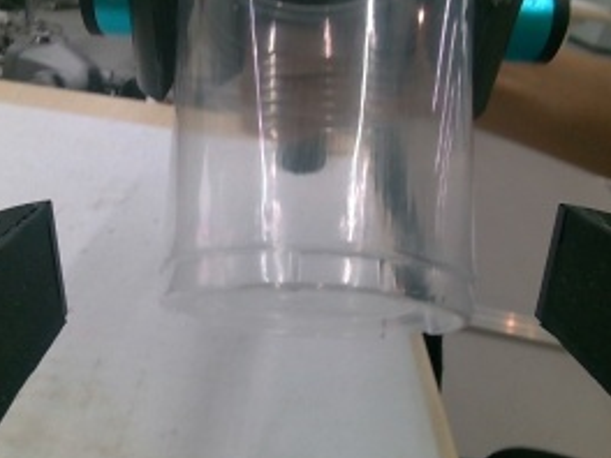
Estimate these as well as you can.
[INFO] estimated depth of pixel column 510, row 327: 1.45m
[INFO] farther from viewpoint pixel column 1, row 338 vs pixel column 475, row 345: pixel column 475, row 345
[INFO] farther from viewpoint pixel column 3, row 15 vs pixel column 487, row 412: pixel column 3, row 15
